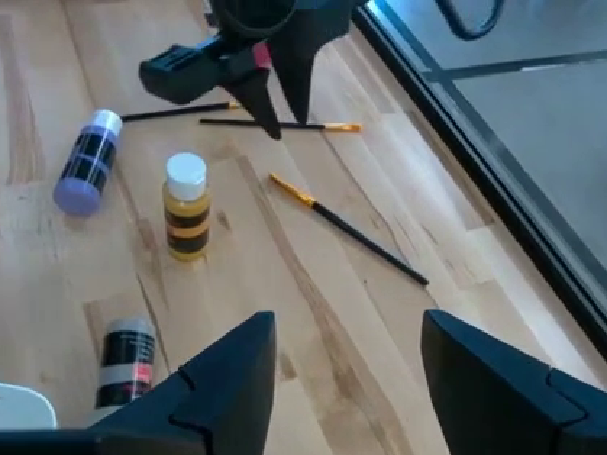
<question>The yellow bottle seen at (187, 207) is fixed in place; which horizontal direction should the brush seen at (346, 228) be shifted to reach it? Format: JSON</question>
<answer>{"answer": "left"}</answer>
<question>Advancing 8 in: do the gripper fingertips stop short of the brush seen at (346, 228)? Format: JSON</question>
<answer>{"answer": true}</answer>
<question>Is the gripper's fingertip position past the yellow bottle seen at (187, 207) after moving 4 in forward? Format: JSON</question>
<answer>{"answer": false}</answer>
